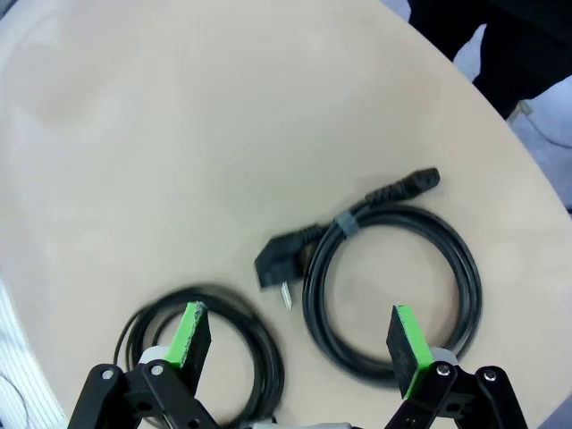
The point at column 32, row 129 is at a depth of 35.3 cm.
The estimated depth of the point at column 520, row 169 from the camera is 24.8 cm.
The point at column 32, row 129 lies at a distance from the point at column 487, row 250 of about 58.0 cm.
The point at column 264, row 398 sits 25.0 cm from the camera.
